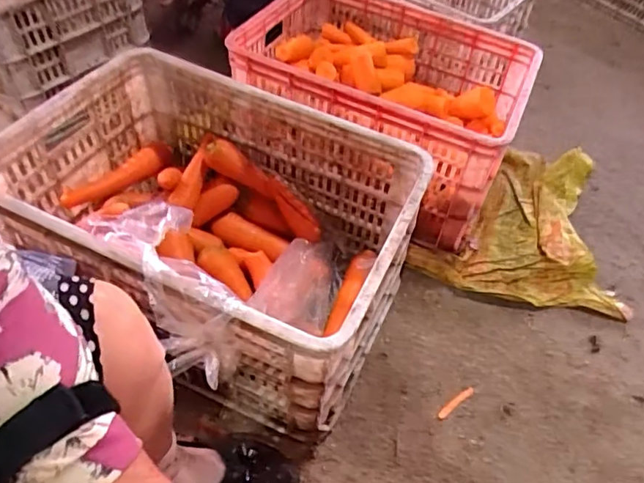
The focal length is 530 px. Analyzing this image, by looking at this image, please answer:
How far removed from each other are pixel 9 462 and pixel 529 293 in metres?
0.818

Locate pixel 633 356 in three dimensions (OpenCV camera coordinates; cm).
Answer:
(52.8, 19.5, 85.7)

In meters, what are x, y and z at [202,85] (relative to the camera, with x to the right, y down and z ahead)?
(-0.179, -0.238, 0.813)

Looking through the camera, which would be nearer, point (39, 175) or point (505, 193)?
point (39, 175)

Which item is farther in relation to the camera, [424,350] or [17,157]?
[424,350]

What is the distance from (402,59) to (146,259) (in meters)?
0.685

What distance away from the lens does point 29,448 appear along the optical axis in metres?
0.272

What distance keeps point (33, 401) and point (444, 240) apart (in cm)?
77.2

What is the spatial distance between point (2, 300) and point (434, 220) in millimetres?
744

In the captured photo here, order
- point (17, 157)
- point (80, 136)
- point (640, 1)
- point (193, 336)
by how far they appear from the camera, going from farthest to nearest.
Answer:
1. point (640, 1)
2. point (80, 136)
3. point (17, 157)
4. point (193, 336)

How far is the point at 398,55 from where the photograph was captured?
1.035 m

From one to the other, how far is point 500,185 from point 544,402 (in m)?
0.440

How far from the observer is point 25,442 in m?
0.273

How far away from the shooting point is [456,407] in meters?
0.797

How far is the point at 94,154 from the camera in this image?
836 mm

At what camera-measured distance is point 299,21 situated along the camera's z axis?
3.562 feet

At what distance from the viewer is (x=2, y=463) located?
10.73 inches

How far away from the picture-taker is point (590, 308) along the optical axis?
908mm

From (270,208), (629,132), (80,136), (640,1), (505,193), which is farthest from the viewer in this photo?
(640,1)

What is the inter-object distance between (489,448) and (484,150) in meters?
0.441

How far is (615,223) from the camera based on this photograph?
103.8cm

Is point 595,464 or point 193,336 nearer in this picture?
point 193,336

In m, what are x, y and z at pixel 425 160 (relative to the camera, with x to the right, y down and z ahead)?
(0.142, -0.111, 0.704)
